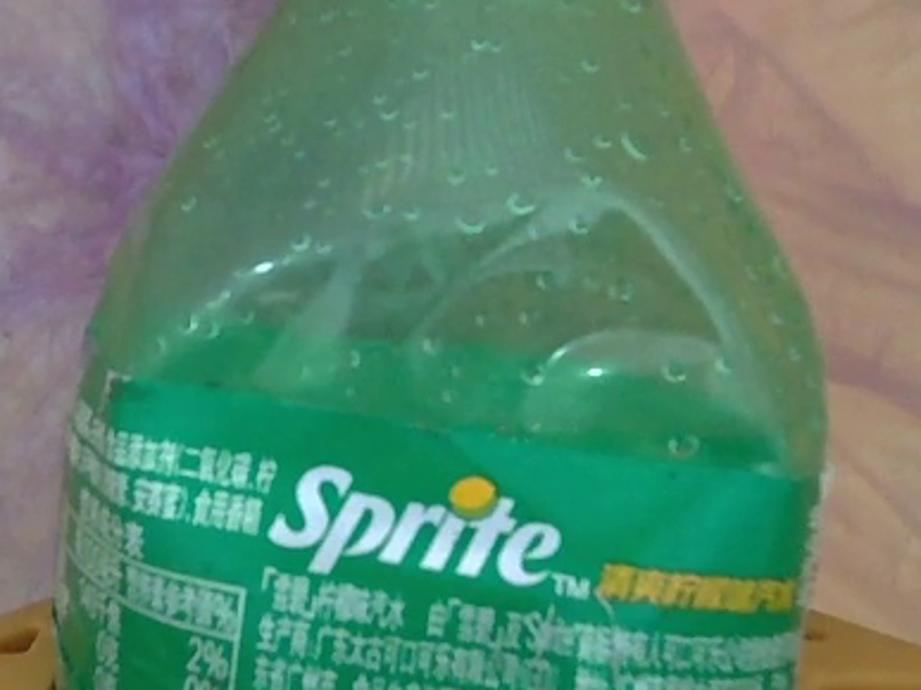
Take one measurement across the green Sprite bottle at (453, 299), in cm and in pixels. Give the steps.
True size ≈ 5.2 cm
Edges: (101, 299), (805, 299)
Size in the image = 805 - 101 = 704 px
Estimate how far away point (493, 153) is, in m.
0.063
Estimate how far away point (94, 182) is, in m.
0.214
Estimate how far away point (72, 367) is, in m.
0.221
